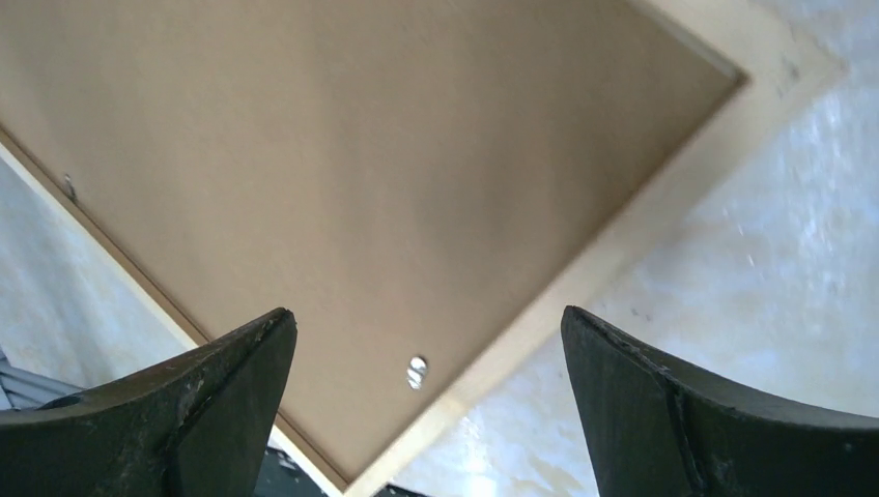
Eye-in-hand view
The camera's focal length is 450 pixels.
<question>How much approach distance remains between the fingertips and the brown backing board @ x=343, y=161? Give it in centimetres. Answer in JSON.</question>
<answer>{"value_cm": 9.9}</answer>
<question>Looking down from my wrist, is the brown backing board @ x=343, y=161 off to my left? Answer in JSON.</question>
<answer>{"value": true}</answer>
